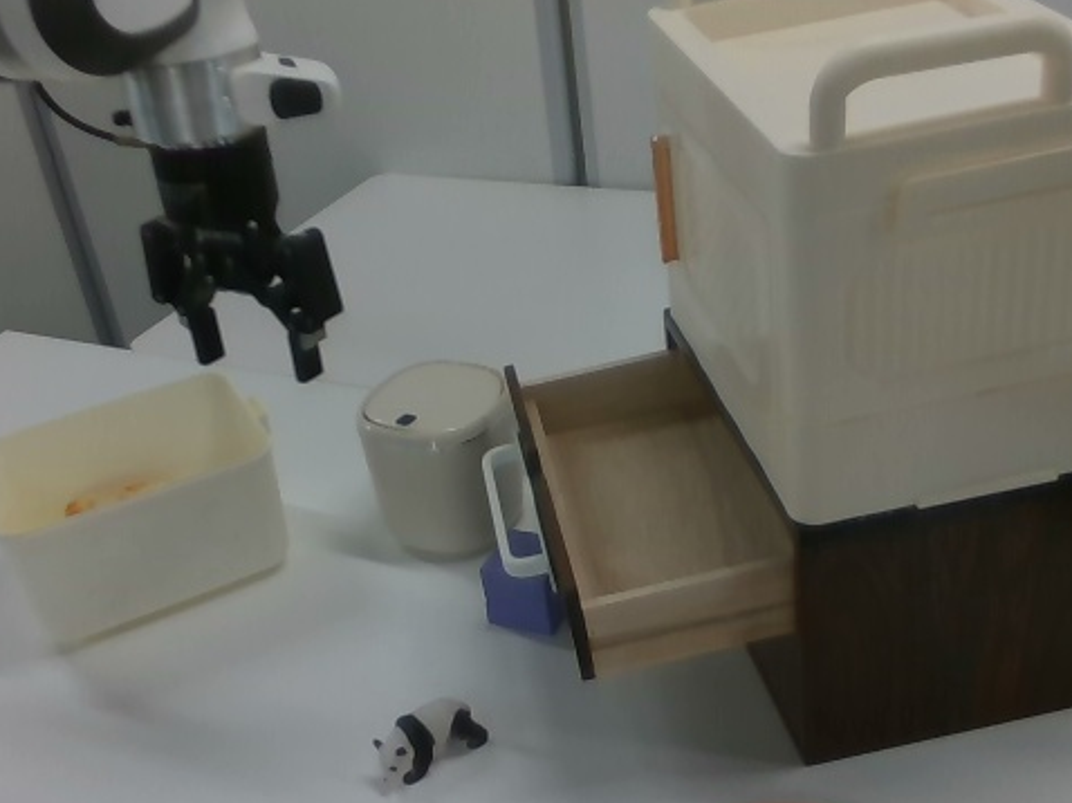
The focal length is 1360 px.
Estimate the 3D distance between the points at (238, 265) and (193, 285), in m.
0.053
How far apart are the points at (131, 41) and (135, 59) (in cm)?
1.9
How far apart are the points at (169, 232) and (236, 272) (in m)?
0.074
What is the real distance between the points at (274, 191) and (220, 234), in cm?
4.5
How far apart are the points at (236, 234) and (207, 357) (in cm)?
11.5
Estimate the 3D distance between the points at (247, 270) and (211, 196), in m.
0.055
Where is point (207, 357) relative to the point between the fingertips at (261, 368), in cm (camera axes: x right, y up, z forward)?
-4.1, 0.9, 1.4
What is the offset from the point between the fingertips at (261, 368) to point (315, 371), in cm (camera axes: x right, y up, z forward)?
4.3, -0.5, -3.6
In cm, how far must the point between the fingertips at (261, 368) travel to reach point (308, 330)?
7.0
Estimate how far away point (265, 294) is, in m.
0.886
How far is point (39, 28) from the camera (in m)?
0.711
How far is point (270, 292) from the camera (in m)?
0.887
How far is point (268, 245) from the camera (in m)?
0.875
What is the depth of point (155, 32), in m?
0.752
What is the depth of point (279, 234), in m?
0.885
